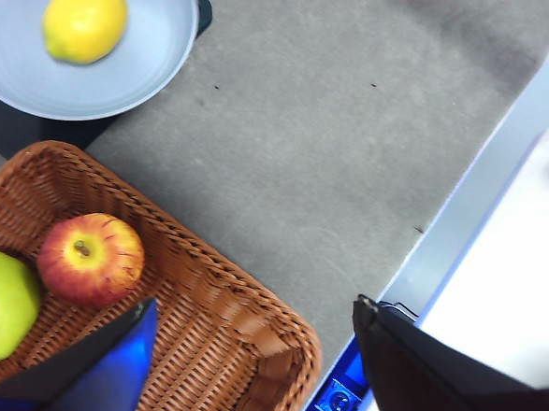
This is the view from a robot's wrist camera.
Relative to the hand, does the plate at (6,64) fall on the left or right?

left

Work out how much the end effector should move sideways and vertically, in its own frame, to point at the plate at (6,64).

25.8 centimeters to the left / 7.3 centimeters up

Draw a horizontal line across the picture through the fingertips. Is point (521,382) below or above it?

below

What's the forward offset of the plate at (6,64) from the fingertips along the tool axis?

35.3 centimeters

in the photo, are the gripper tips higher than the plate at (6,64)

no

